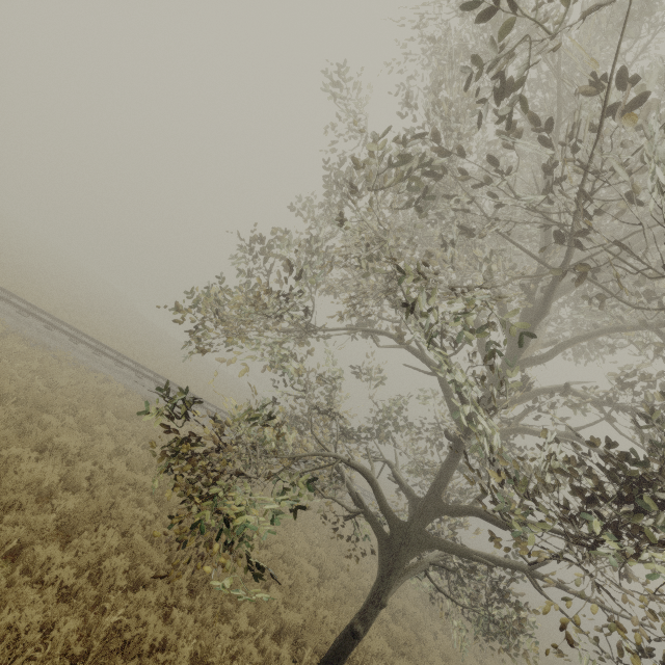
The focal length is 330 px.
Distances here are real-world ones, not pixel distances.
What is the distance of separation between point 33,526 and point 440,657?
12.1m

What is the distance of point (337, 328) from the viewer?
8859 mm

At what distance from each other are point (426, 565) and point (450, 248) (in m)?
7.65

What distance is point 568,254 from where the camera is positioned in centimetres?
568

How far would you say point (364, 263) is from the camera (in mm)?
5754

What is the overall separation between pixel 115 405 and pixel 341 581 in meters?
10.4

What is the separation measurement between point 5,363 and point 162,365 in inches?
549

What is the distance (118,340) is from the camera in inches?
895

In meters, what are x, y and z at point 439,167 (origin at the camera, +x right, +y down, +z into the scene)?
(1.60, -2.47, 4.99)

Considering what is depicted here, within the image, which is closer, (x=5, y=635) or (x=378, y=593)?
(x=5, y=635)

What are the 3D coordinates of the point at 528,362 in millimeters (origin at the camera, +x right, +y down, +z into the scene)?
(4722, 714, 8016)

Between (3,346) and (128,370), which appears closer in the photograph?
(3,346)

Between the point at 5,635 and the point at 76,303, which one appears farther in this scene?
the point at 76,303

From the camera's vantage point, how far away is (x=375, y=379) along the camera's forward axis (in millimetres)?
11945

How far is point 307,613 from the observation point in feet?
27.6

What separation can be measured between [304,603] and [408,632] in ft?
13.1

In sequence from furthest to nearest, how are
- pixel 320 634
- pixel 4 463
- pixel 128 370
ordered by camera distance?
pixel 128 370
pixel 320 634
pixel 4 463

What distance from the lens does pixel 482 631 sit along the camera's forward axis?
9.41m

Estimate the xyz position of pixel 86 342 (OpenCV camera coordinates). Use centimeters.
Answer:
(-1179, 47, 1595)

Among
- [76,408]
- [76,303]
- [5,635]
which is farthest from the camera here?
[76,303]

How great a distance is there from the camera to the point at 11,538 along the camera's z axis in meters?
5.50
